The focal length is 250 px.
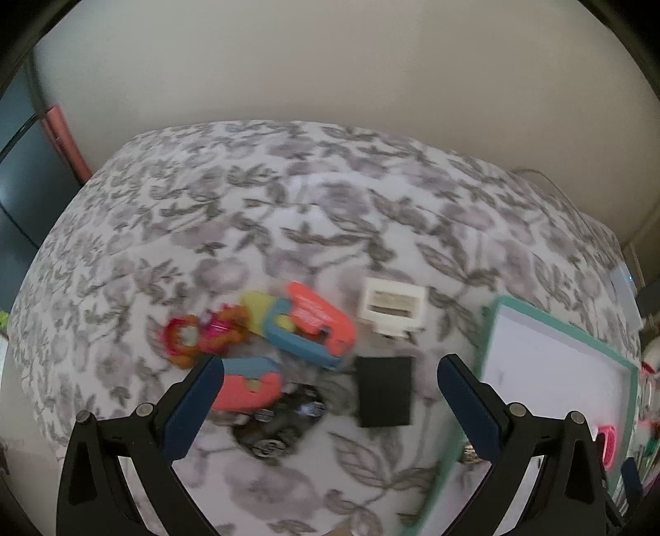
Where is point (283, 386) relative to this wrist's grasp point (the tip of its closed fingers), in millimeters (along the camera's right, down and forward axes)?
(-33, 40, 41)

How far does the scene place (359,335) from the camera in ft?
0.678

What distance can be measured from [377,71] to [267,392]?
0.453m

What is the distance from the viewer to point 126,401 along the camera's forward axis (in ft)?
0.573

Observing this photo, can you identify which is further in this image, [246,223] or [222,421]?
[246,223]

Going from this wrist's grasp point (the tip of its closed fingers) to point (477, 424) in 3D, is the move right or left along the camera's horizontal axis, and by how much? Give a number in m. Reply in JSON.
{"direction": "right", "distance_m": 0.052}

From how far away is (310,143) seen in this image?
34.8 cm

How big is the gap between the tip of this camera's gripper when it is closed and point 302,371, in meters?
0.076

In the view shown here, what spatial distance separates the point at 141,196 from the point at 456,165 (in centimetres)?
51.5

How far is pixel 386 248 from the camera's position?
24.7 cm

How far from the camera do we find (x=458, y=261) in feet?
0.777

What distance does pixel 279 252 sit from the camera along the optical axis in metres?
0.251

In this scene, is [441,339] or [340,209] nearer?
[441,339]

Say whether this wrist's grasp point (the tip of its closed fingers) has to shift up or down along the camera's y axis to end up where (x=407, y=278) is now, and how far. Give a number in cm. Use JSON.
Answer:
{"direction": "up", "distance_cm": 3.9}

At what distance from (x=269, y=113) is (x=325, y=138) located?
0.169 metres

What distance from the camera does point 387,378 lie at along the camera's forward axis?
16.3 centimetres

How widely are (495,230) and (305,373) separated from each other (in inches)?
10.48

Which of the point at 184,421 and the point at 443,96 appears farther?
the point at 443,96

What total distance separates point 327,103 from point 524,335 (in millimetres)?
457

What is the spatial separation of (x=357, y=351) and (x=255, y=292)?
10.1 cm

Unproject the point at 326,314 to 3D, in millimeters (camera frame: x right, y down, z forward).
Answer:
(-2, 24, 195)

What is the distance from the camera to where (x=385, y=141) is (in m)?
0.345

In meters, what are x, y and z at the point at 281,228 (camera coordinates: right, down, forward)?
(-0.051, -0.059, 0.264)

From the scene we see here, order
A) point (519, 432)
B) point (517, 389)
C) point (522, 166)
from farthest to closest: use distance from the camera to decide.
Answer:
point (522, 166)
point (517, 389)
point (519, 432)

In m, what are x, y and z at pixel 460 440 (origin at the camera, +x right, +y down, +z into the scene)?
(0.093, 0.111, 0.136)

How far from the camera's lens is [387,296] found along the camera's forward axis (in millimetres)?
194

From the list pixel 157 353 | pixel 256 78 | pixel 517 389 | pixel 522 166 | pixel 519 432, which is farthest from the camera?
pixel 256 78
